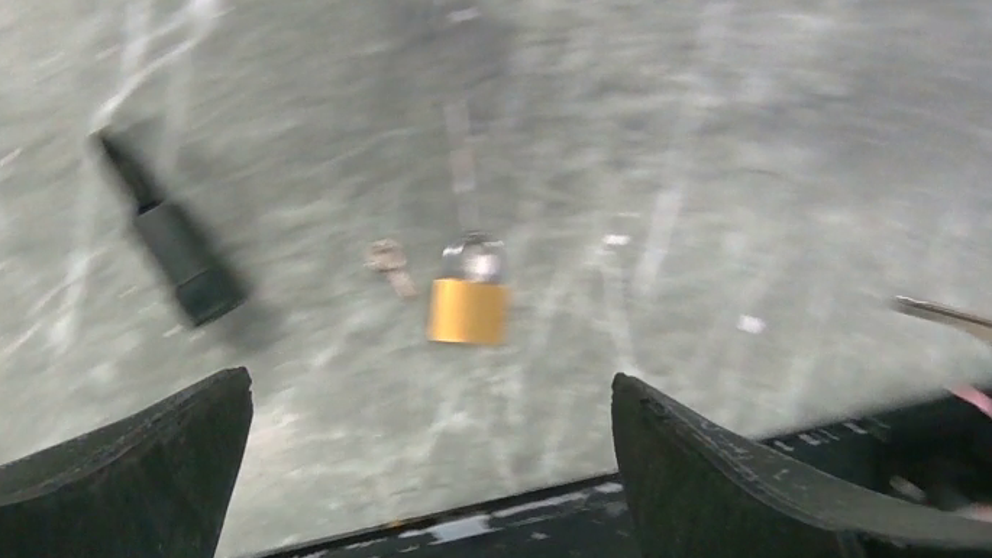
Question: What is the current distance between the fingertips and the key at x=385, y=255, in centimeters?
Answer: about 17.3 cm

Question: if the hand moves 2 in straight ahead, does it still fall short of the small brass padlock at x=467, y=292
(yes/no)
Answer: yes

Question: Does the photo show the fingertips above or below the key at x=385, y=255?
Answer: below

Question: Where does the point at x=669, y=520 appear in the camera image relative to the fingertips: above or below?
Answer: below

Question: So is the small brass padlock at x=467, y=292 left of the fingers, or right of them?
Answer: right

